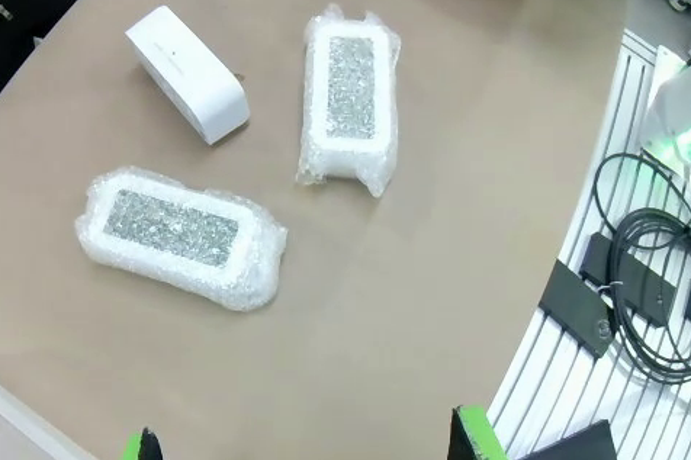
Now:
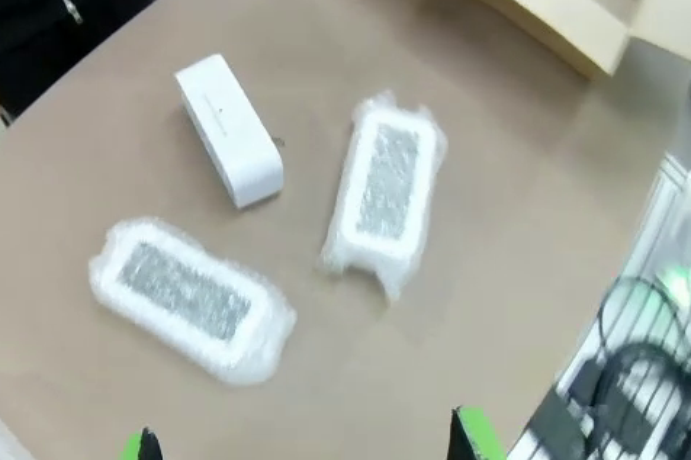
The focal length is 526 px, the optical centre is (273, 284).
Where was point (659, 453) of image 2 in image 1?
[686, 322]
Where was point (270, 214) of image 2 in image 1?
[243, 143]
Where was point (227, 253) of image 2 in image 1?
[208, 188]
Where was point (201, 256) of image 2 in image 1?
[181, 191]
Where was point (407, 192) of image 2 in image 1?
[369, 91]
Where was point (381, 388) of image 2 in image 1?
[386, 288]
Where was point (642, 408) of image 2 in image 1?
[658, 278]
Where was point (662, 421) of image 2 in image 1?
[682, 288]
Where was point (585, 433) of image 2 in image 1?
[606, 311]
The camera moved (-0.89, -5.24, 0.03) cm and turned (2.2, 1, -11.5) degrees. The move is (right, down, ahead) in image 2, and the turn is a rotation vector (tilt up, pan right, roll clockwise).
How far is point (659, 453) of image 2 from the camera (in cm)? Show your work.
Same point in image 1: (686, 322)
Lens distortion: too large to triangulate
Depth by eye ≈ 56.9 cm
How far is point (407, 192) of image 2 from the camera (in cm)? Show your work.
Same point in image 1: (369, 91)
Lens distortion: too large to triangulate
Depth by eye ≈ 44.3 cm
